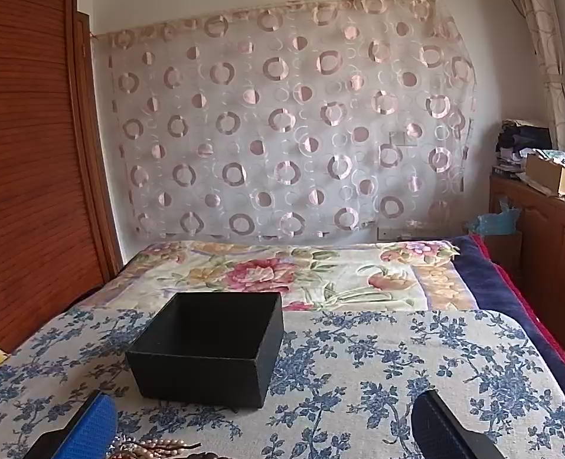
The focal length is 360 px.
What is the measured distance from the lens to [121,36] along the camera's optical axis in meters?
2.04

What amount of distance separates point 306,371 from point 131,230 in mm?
2330

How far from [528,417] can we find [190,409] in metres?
0.32

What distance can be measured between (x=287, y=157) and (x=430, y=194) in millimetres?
898

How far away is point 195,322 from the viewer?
41.4 centimetres

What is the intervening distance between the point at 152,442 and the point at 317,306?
0.84 meters

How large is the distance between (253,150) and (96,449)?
7.168 feet

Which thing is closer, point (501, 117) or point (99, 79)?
point (501, 117)

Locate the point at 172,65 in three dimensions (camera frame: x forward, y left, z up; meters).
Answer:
(2.085, 0.674, 1.071)

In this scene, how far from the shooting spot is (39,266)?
1032 mm

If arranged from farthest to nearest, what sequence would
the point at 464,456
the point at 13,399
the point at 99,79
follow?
1. the point at 99,79
2. the point at 13,399
3. the point at 464,456

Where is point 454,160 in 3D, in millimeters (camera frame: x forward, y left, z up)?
(2037, -1049, 460)

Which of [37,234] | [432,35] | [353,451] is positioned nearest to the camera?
[353,451]

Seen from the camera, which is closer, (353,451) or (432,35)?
(353,451)

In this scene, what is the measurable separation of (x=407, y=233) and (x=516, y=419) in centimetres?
203.8

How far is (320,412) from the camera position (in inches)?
11.32

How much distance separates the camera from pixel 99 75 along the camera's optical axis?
212.4 centimetres

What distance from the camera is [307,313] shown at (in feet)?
1.50

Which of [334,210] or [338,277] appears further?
[334,210]

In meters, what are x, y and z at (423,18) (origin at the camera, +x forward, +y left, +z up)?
(1.834, -0.849, 1.323)

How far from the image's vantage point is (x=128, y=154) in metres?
2.27

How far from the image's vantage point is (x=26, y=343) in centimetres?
42.6

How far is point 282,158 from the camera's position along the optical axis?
219.2 cm
